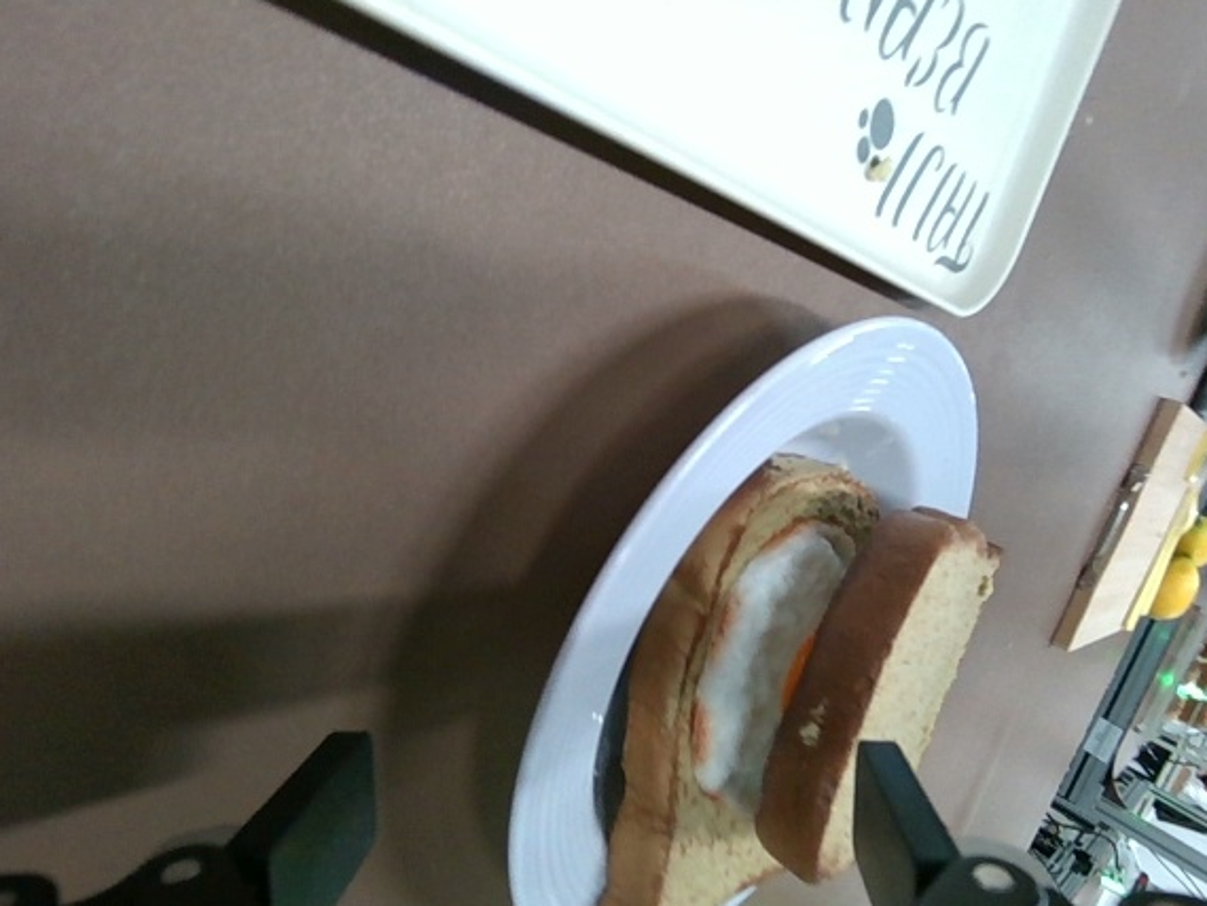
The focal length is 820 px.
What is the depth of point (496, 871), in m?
0.24
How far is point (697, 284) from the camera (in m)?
0.21
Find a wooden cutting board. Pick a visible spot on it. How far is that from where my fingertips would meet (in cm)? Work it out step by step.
Where the fingertips would meet: at (615, 785), depth ≈ 16.4 cm
Wooden cutting board: at (1157, 496), depth ≈ 75.0 cm
Forward = object depth − fingertip depth = 75.0 − 16.4 = 58.6 cm
Right of the fingertips ≈ 46.1 cm
Down from the fingertips ≈ -4.3 cm
Distance = √(forward² + right² + down²) = √(58.6² + 46.1² + (-4.3)²) = 74.7 cm
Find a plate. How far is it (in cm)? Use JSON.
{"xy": [875, 401], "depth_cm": 23.8}
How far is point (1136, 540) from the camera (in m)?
0.75
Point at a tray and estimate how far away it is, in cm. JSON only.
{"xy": [879, 104], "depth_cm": 23.4}
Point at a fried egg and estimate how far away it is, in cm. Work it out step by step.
Location: (771, 612)
Edge pixels: (706, 790), (808, 519)
Span in pixels = √((808 − 706)² + (790 − 519)²) = 290 px
Real span ≈ 8.2 cm
Distance = focal length × real span ÷ span in pixels = 820 × 8.2 ÷ 290 = 23.2 cm
